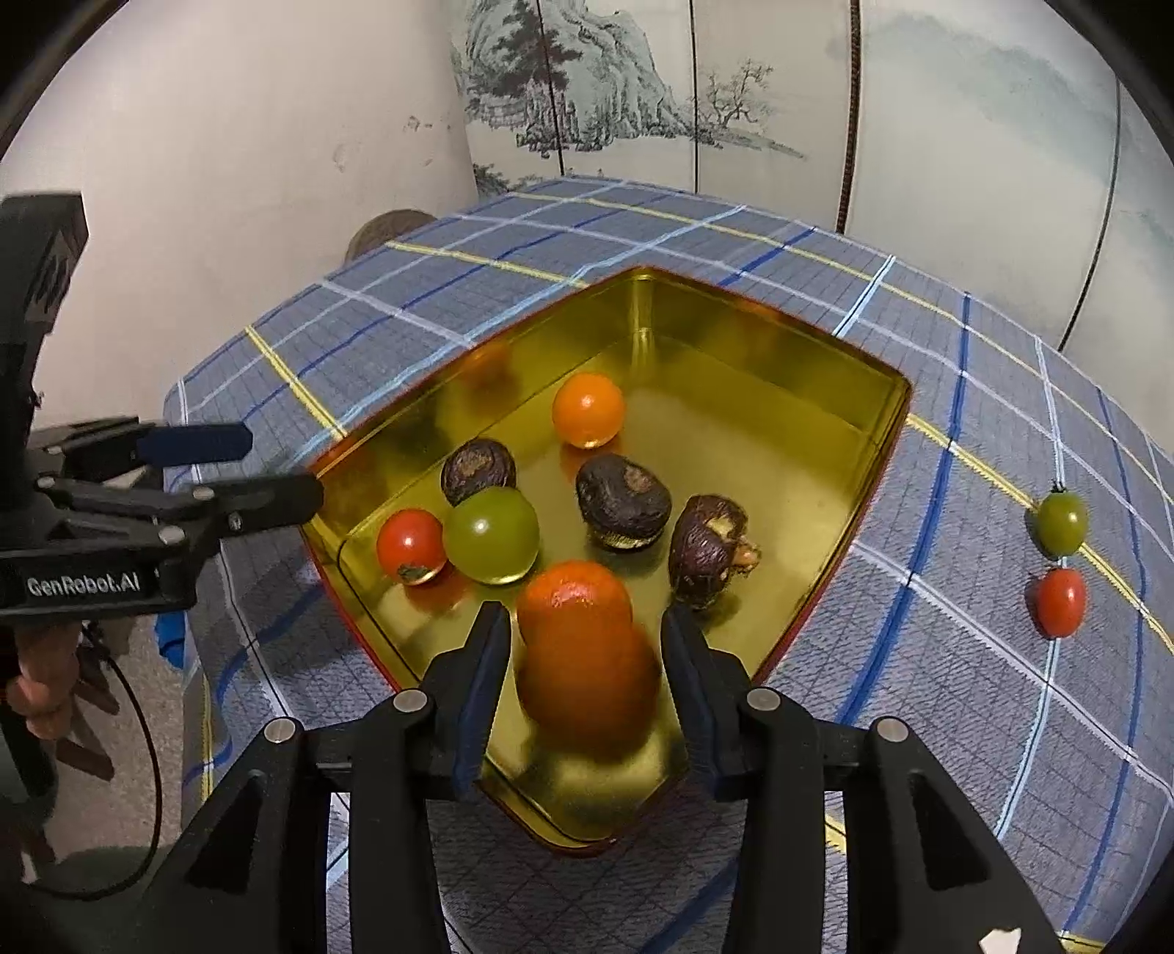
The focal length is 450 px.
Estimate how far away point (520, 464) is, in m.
0.218
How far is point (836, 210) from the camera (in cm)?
63.1
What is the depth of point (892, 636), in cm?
14.6
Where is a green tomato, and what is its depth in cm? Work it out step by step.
Pixel: (491, 531)
Edge pixels: (449, 559), (536, 516)
Span in pixels = √((536 - 449)² + (559 - 516)²) = 97 px
Real span ≈ 3.6 cm
Distance = focal length × real span / span in pixels = 450 × 3.6 / 97 = 16.7 cm
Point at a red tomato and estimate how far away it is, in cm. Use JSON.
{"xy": [409, 548], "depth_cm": 16.5}
